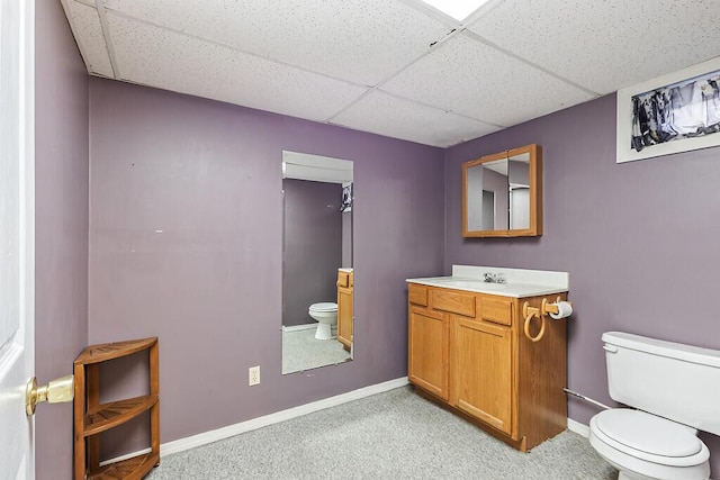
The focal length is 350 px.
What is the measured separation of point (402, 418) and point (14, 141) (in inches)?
99.1

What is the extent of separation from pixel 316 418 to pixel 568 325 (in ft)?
6.00

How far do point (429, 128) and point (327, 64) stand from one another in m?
1.19

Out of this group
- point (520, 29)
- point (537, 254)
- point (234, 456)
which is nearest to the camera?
point (520, 29)

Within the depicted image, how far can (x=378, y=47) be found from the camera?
5.32 ft

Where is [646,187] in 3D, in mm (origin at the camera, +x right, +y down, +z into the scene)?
(1623, -300, 1977)

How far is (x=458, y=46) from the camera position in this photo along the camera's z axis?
1.62m

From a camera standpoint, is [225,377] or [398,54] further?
[225,377]

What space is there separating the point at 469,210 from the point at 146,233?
7.78 feet

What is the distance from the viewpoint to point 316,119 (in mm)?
2553

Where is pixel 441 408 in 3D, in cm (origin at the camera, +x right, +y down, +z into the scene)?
(61, 126, 260)

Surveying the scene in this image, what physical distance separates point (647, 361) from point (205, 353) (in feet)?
8.11

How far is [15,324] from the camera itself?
571 millimetres

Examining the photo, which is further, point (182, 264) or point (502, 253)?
point (502, 253)

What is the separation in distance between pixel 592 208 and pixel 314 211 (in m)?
1.87

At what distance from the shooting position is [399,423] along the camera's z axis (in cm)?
239

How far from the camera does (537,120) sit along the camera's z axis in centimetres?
251

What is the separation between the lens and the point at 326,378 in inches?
103

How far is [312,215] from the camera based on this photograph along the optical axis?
264 cm

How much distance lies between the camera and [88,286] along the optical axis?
1847 mm

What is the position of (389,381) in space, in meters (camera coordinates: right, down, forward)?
(0.25, 1.19, 2.94)

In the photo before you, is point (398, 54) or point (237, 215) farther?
point (237, 215)

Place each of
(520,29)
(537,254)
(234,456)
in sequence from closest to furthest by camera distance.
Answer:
(520,29), (234,456), (537,254)
